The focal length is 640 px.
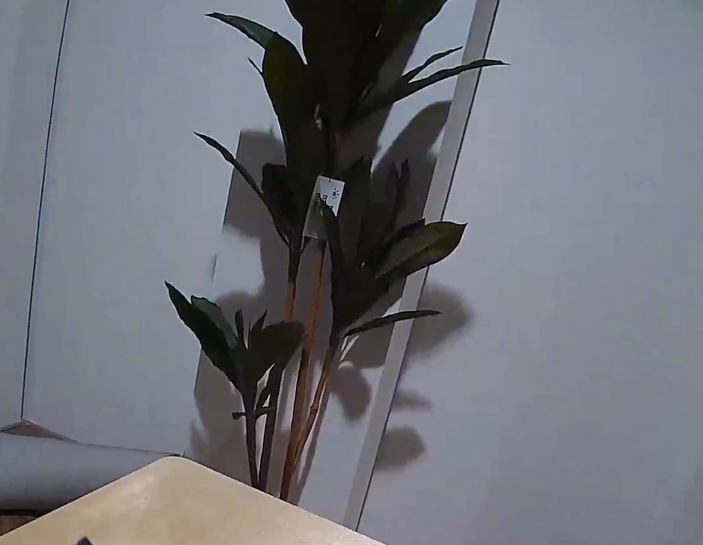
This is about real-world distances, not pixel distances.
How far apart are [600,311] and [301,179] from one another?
780mm

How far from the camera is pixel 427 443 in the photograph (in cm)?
169.5

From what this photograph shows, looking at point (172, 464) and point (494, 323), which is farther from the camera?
point (494, 323)

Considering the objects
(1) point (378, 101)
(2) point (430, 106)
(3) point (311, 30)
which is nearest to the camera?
(3) point (311, 30)

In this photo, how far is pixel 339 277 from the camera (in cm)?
141.9

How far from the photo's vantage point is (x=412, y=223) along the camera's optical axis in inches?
57.39

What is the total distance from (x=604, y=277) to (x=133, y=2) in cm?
152.7

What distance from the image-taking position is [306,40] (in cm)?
121.8

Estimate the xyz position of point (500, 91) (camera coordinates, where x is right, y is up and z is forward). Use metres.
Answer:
(0.358, 0.439, 1.600)

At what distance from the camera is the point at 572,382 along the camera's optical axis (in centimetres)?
156.7

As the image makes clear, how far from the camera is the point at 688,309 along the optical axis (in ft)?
4.832

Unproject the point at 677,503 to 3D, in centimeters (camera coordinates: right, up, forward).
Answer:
(81.6, -54.6, 148.5)

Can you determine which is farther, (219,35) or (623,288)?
(219,35)

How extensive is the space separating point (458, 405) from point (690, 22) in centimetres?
104.8

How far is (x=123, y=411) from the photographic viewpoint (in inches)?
79.94

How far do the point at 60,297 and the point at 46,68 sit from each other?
28.28 inches

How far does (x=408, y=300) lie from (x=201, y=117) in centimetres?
79.2

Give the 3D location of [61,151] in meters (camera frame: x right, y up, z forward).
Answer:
(-0.919, 0.405, 2.037)

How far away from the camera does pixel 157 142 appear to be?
6.284 feet

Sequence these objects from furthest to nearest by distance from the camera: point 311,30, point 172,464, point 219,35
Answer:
point 219,35, point 311,30, point 172,464

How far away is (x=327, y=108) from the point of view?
132.1 cm

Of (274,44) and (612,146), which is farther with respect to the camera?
(612,146)

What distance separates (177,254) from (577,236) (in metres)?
1.119
